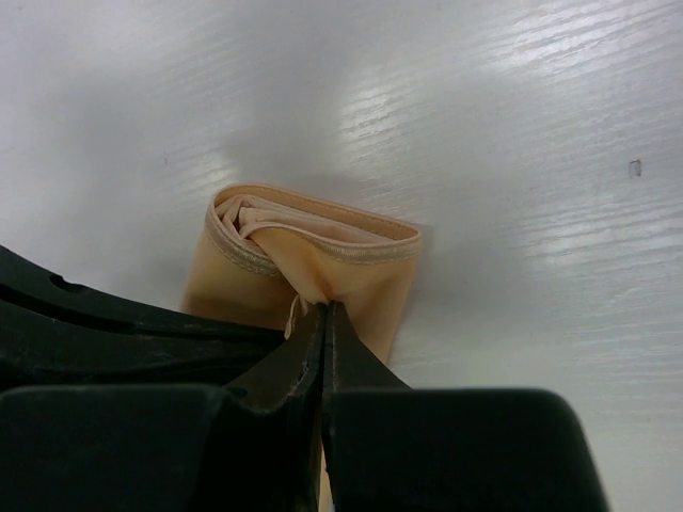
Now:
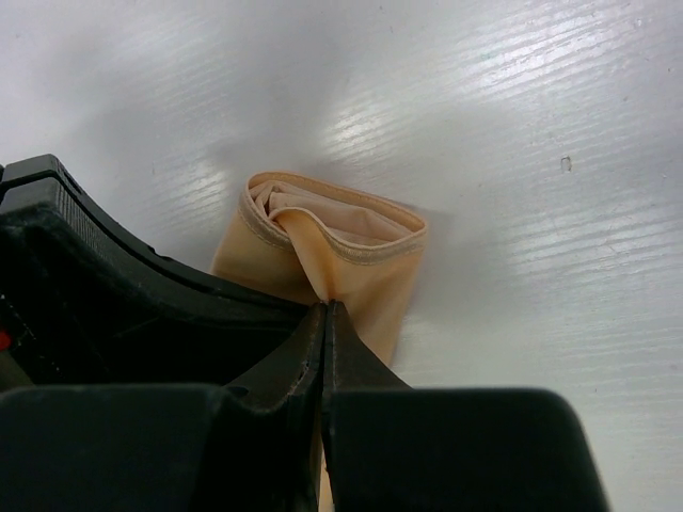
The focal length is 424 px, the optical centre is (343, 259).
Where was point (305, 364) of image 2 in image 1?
on the gripper
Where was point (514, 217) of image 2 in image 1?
[570, 227]
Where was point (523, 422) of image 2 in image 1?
on the gripper
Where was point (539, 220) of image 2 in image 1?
[598, 231]
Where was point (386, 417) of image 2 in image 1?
on the gripper
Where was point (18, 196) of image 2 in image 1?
out of view
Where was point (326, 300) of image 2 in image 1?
moved
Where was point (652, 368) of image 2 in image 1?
out of view
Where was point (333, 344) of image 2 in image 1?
on the gripper
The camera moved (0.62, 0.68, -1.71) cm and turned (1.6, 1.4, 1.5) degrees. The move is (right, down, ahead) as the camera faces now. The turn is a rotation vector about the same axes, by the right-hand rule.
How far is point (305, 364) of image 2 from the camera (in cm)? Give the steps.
Same point in image 1: it moves with the camera, so can't triangulate
Depth ≈ 9.1 cm
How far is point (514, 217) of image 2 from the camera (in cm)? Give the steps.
Same point in image 1: (570, 227)
Lens distortion: small
Without the rotation = (570, 227) rotated by (-1.6, -1.4, -1.5) degrees = (556, 234)
Parallax in x = 556 − 514 = 42 px
Pixels from centre = 556 − 343 = 213 px
Depth = (focal length × move right − pixels from centre × move ahead) / parallax = (424 × 0.62 − 213 × (-1.71)) / 42 = (262.88 − (-364.23)) / 42 = 627.11 / 42 = 14.9 cm
